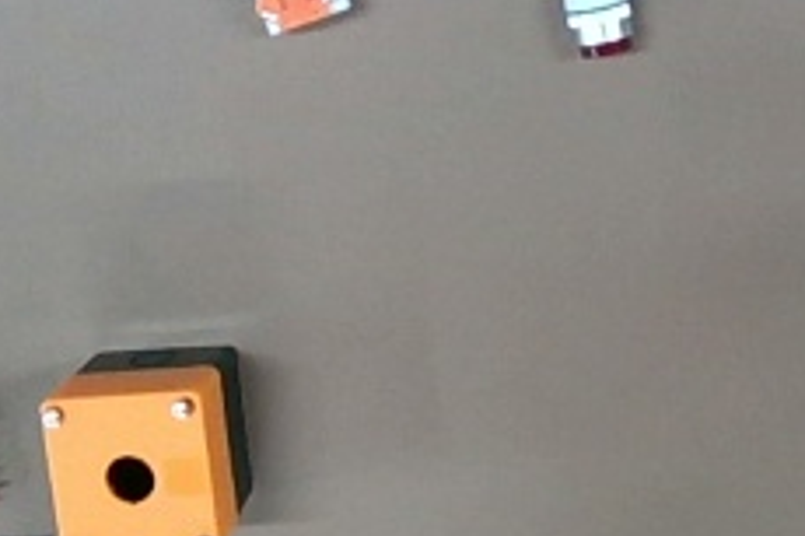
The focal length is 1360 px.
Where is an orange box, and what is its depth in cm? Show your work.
Position in the image: (152, 478)
Edge pixels: (48, 461), (247, 450)
Apparent span = sqrt((247 - 48)^2 + (461 - 450)^2) = 199 px
Physical span: about 8.7 cm
Distance = focal length * physical span / apparent span = 1360 * 8.7 / 199 = 59.5 cm
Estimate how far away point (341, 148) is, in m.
0.63
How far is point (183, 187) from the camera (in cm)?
63.3
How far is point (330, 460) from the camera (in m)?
0.65
